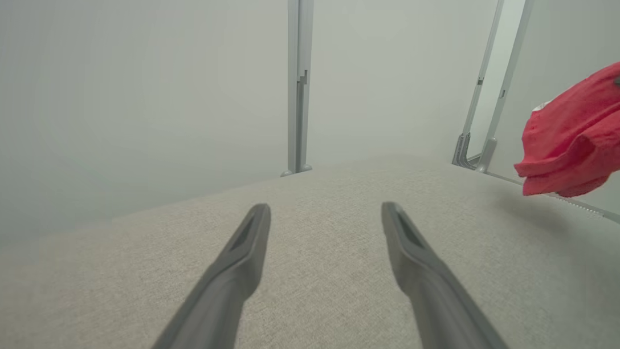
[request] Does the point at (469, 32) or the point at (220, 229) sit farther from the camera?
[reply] The point at (469, 32).
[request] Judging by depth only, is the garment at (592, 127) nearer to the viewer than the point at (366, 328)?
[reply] No.
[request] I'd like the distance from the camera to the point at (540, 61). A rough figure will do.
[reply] Approximately 101 cm.
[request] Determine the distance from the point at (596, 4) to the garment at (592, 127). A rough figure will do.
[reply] Approximately 103 cm.
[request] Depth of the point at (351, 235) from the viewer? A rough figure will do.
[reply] Approximately 27 cm.
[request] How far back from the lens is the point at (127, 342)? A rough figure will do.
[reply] Approximately 16 cm.
